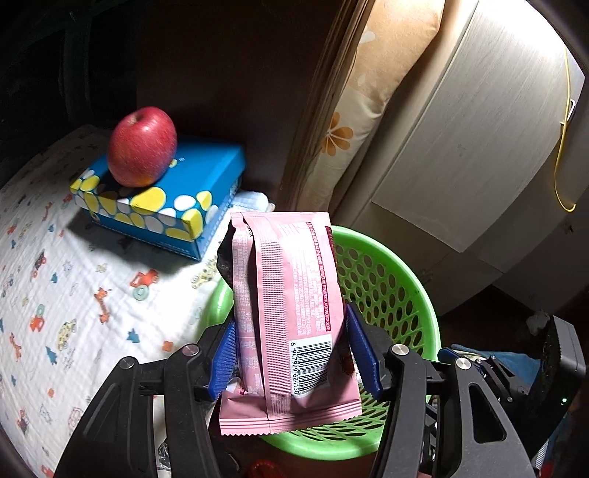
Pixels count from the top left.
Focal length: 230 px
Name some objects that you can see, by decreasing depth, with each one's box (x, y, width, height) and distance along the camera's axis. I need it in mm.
green plastic basket: [262, 226, 178, 234]; 308 mm
blue cardboard box: [70, 140, 175, 121]; 199 mm
green plastic basket: [201, 278, 33, 50]; 191 mm
red apple: [107, 107, 70, 81]; 168 mm

